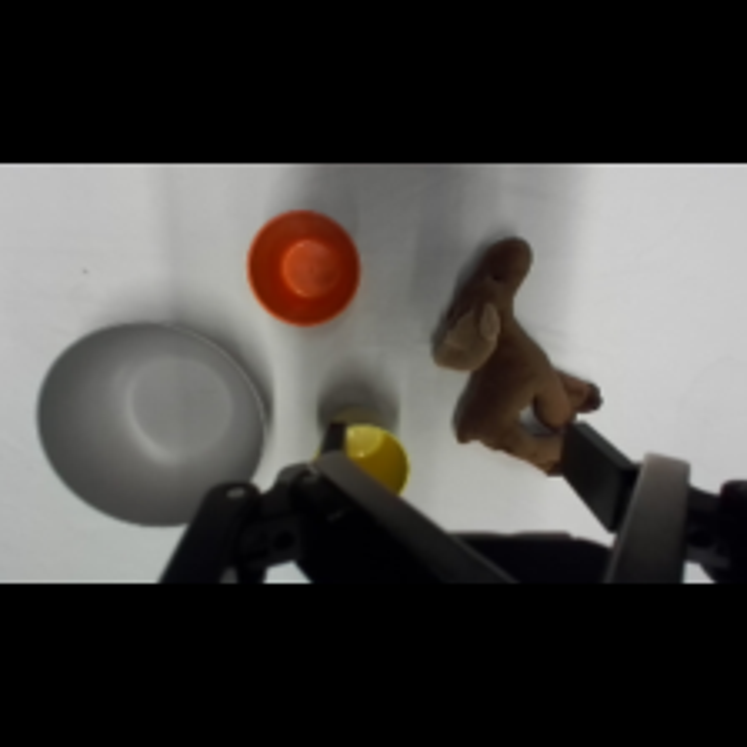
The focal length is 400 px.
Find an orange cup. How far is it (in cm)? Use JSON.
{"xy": [305, 268], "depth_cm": 35.9}
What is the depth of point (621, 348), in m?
0.41
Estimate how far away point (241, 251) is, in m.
0.35
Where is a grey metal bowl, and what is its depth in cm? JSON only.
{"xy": [151, 421], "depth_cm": 38.0}
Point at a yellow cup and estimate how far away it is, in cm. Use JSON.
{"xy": [375, 455], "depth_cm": 38.9}
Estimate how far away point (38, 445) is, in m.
0.38
